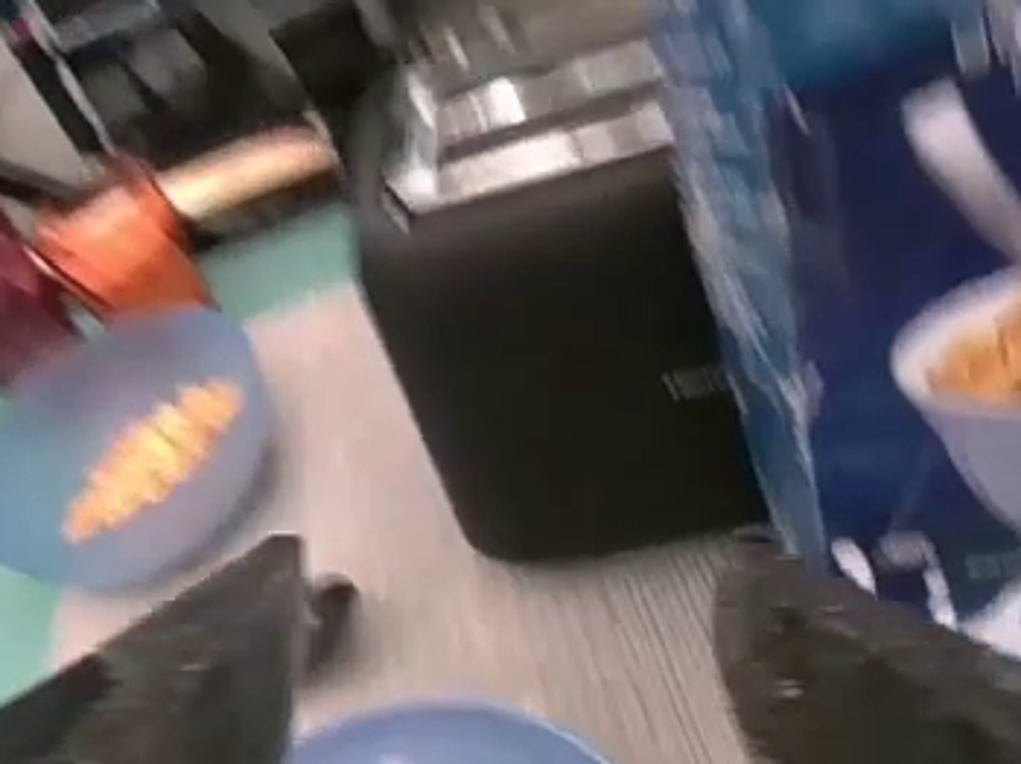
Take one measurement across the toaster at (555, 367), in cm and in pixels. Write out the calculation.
Actual size ≈ 18.5 cm
Opposite edges: (486, 78), (599, 551)
Size in the image = √((599 - 486)² + (551 - 78)²) = 486 px
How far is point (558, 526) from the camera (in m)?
0.368
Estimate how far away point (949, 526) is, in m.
0.250
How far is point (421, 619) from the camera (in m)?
0.404
